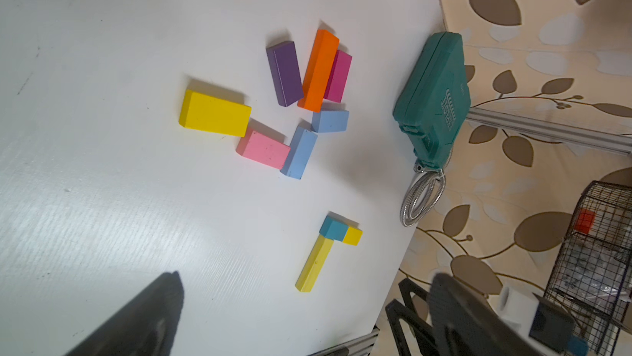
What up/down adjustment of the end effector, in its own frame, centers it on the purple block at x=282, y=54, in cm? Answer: Move 4.2 cm up.
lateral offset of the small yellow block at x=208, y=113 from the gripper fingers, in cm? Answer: Around 8.6 cm left.
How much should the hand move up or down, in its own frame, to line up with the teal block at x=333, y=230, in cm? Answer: The TCP, moving up or down in the gripper's own frame to center on the teal block at x=333, y=230, needs to go 22.9 cm down.
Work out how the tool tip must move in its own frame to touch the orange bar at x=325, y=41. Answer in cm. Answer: It's 2.3 cm right, 4.9 cm up and 25.6 cm forward.
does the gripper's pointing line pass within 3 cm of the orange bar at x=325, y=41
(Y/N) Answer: N
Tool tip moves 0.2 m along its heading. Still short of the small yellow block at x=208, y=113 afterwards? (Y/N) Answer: N
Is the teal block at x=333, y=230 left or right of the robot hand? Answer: I'd say right.
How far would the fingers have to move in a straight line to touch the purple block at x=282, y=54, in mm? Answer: I'd put it at 219 mm.
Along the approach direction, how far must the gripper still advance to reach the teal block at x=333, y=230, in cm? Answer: Something like 25.5 cm.
